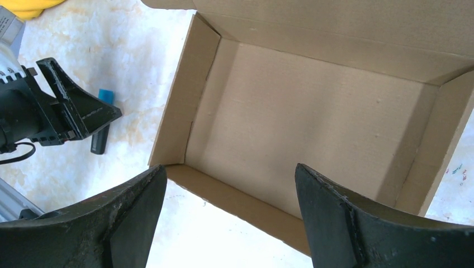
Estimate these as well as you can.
> Sliding the camera sideways to get the box at [325, 84] out of the shot quickest, which way should it move, left or right?
left
> Is the pixel column number of the blue cap at [105, 94] lower than that of the image's centre column?
yes
